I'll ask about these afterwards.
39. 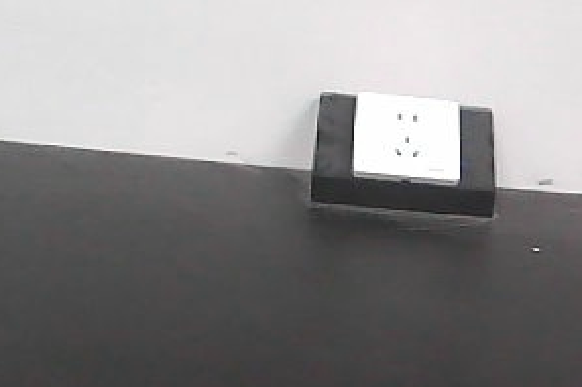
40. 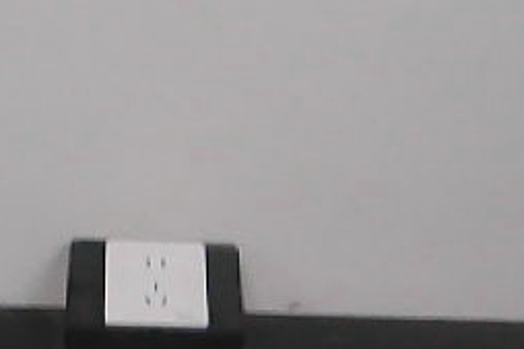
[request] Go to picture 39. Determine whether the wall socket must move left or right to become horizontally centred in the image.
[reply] Left.
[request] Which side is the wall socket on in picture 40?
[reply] Left.
